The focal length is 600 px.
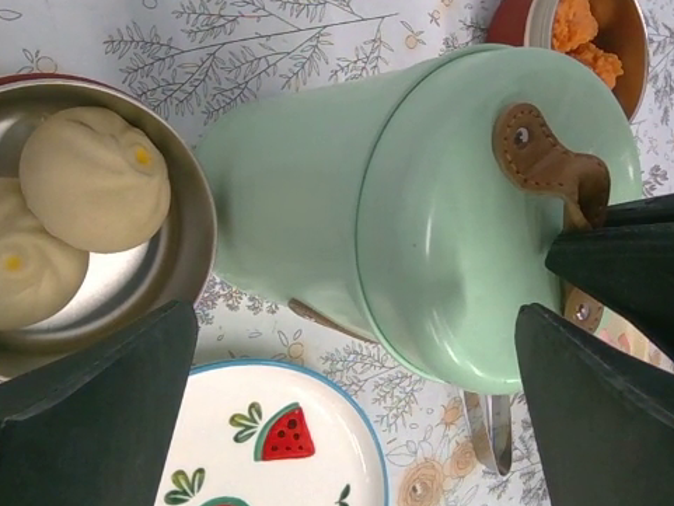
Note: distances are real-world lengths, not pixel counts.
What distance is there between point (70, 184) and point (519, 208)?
15.5 cm

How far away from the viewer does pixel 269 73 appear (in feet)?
1.025

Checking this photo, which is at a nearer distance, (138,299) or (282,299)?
(282,299)

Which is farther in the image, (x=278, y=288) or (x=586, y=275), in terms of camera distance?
(x=278, y=288)

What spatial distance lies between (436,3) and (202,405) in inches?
10.70

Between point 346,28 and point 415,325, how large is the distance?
223 millimetres

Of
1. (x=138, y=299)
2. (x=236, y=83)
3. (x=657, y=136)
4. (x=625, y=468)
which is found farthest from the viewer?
(x=657, y=136)

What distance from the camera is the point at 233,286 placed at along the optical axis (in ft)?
1.028

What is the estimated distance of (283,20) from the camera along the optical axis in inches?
12.34

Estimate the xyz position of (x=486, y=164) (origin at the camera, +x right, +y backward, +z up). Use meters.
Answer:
(0.041, -0.160, 0.024)

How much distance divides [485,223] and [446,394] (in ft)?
0.881

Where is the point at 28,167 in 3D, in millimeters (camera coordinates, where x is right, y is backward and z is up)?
(-110, -218, 31)

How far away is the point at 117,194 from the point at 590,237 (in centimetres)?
16.3

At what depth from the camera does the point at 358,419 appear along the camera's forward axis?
1.128ft

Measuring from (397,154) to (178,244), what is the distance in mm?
135

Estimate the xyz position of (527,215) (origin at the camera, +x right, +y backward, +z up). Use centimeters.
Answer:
(5.4, -16.8, 1.1)

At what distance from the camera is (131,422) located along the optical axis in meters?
0.110

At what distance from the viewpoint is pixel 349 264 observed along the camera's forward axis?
0.594 feet

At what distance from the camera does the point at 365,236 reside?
0.562 ft

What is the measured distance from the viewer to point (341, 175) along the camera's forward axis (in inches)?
7.19

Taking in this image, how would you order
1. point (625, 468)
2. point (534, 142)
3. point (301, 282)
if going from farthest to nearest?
1. point (301, 282)
2. point (534, 142)
3. point (625, 468)

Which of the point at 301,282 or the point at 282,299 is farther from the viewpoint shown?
the point at 282,299

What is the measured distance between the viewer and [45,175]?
216 millimetres
